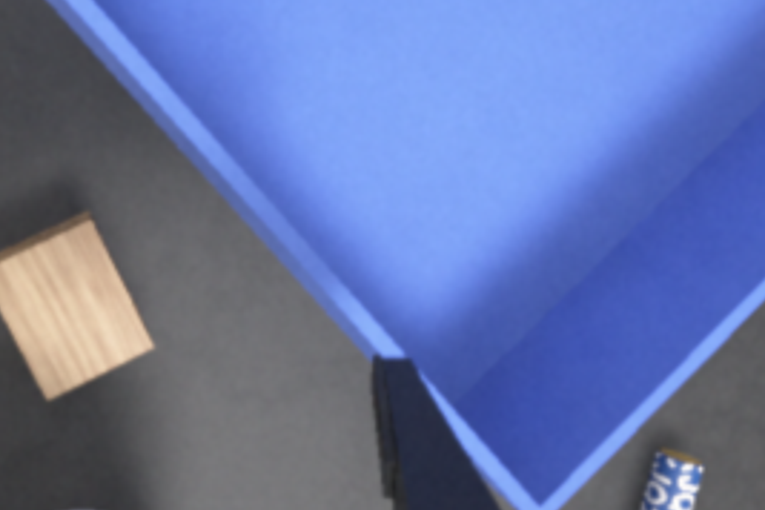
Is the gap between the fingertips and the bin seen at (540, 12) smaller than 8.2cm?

No

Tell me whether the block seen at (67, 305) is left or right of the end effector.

Left

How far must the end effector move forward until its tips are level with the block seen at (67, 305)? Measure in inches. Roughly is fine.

2in

